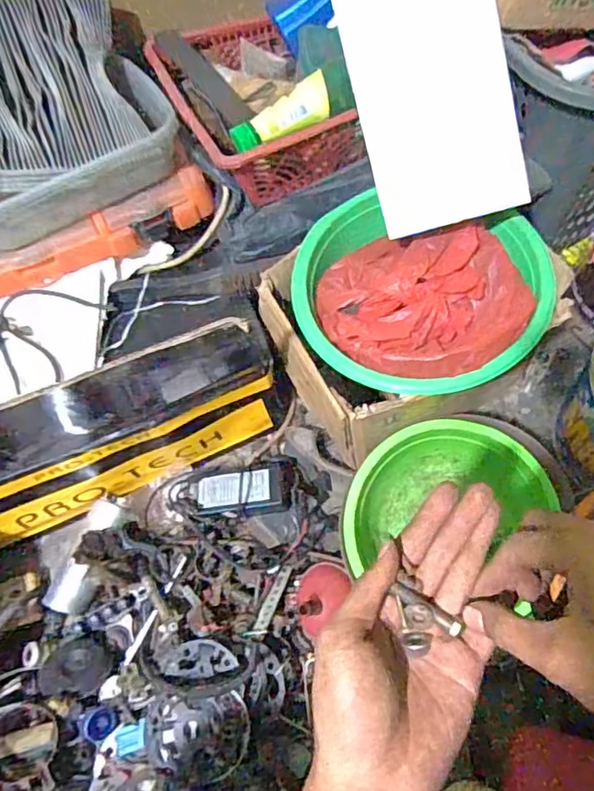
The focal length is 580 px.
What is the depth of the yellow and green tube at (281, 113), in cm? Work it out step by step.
Edges: (234, 148), (328, 91)
Real size ≈ 11.2 cm
Size in pixels = √((328 − 234)² + (148 − 91)²) = 110 px
Depth = focal length × real size ÷ size in pixels = 580 × 11.2 ÷ 110 = 59.1 cm
